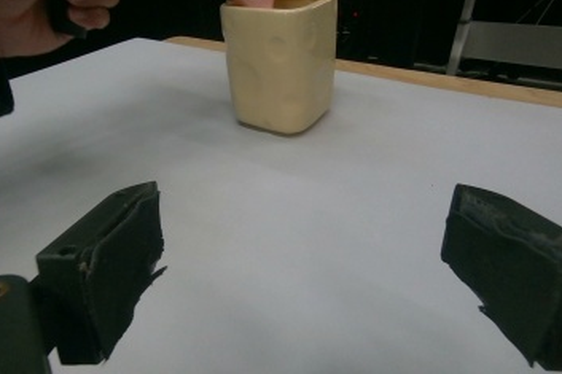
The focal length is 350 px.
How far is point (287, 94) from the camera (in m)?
0.30
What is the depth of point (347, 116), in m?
0.35
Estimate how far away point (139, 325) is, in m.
0.18
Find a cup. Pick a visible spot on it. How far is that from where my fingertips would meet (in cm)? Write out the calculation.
Where the fingertips would meet: pixel (294, 202), depth: about 11.2 cm
Cup: pixel (281, 38), depth: about 26.9 cm
Forward = object depth - fingertip depth = 26.9 - 11.2 = 15.7 cm
Right of the fingertips: about 0.2 cm
Down from the fingertips: about -11.8 cm
Total distance = sqrt(forward^2 + right^2 + down^2) = sqrt(15.7^2 + 0.2^2 + (-11.8)^2) = 19.6 cm
